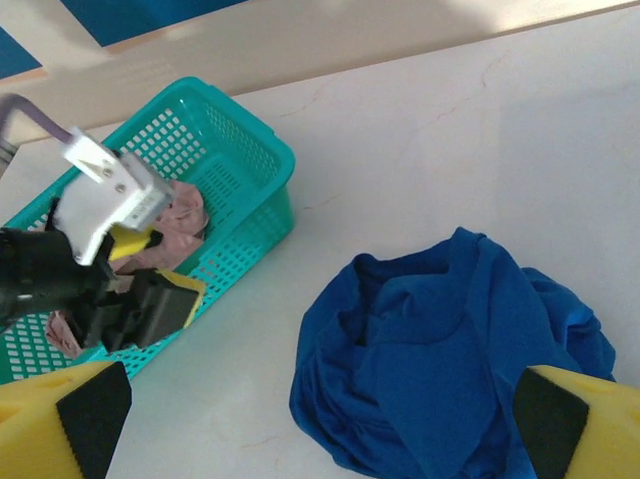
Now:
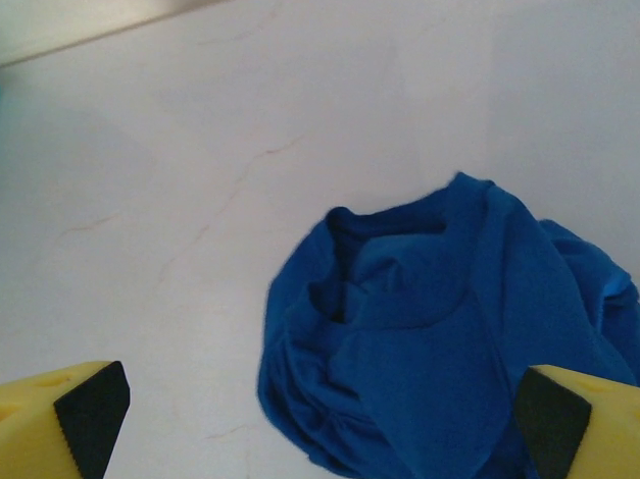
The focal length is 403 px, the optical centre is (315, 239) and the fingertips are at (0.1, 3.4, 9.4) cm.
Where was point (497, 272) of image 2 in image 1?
[485, 300]
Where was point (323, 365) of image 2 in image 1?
[347, 379]
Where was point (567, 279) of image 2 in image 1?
[538, 308]
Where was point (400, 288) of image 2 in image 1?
[412, 314]
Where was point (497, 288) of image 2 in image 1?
[485, 312]
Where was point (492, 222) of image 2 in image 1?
[482, 264]
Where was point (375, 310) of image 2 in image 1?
[392, 329]
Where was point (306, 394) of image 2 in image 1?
[332, 405]
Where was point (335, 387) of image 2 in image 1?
[357, 396]
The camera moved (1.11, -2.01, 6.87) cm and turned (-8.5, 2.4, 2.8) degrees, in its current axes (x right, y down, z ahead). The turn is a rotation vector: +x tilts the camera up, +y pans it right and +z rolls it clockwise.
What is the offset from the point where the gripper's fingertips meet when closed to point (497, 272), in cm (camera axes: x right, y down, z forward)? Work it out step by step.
In image 1: (485, 300)
Lens distortion: small
Without the rotation = (485, 300) rotated by (8.5, -2.4, -2.8) degrees = (465, 232)
Parallax in y = 232 - 272 = -40 px
Pixels from centre = 232 - 239 = -7 px
Depth = (focal length * move down - pixels from centre * move ahead) / parallax = (403 * (-2.01) - (-7) * 6.87) / (-40) = (-810.03 - (-48.09)) / (-40) = -761.94 / (-40) = 19.0 cm
Right of the camera = (x - centre x) * depth / focal length = (497 - 315) * 19.0 / 403 = 8.6 cm
Down from the camera = (y - centre y) * depth / focal length = (272 - 239) * 19.0 / 403 = 1.6 cm
Offset = (right, down, depth) - fingertips = (8.6, 1.6, 19.0) - (0.1, 3.4, 9.4) = (8.5, -1.8, 9.6) cm
Between the fingers? no
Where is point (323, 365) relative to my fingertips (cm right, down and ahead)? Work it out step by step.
In image 1: (347, 379)
Lens distortion: small
Without the rotation = (347, 379) rotated by (8.5, -2.4, -2.8) degrees = (334, 313)
Parallax in y = 313 - 365 = -52 px
Pixels from centre = 313 - 239 = 74 px
Depth = (focal length * move down - pixels from centre * move ahead) / parallax = (403 * (-2.01) - 74 * 6.87) / (-52) = (-810.03 - 508.38) / (-52) = -1318.41 / (-52) = 25.4 cm
Right of the camera = (x - centre x) * depth / focal length = (323 - 315) * 25.4 / 403 = 0.5 cm
Down from the camera = (y - centre y) * depth / focal length = (365 - 239) * 25.4 / 403 = 7.9 cm
Offset = (right, down, depth) - fingertips = (0.5, 7.9, 25.4) - (0.1, 3.4, 9.4) = (0.4, 4.5, 16.0) cm
Between the fingers? no
